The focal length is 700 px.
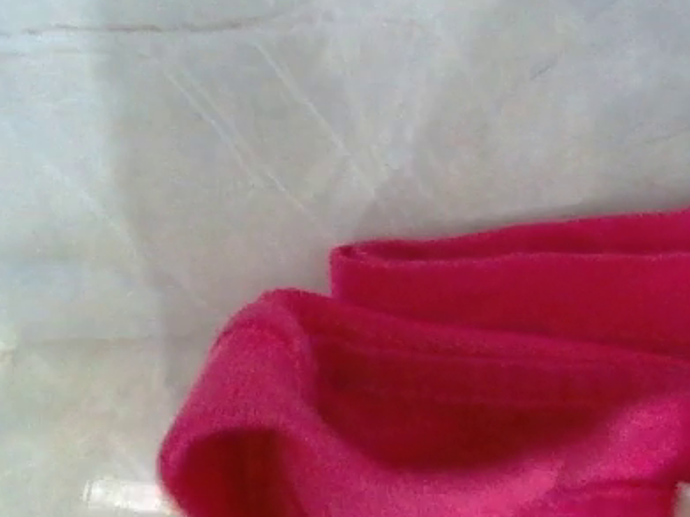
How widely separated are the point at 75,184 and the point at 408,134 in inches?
1.91

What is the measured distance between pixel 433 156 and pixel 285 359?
0.133 ft

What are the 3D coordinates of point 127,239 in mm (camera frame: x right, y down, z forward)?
(-32, -3, 101)

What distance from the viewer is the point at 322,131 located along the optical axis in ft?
0.337

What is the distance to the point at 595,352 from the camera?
0.099m

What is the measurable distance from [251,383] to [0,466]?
0.055 meters

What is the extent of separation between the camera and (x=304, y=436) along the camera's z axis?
82mm

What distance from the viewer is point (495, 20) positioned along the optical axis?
0.103 meters

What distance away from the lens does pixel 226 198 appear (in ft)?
0.337

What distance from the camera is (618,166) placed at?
113 mm

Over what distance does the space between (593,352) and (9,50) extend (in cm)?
9.0

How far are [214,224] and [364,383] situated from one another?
0.105ft

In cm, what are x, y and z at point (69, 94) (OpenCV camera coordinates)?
(-3.7, -2.2, 9.5)

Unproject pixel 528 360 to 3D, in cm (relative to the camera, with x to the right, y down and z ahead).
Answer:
(2.6, 1.5, 9.7)

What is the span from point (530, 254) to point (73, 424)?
0.075m

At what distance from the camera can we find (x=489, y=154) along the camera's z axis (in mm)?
108

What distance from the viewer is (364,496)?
85 mm

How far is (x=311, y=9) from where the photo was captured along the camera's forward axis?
3.87 inches
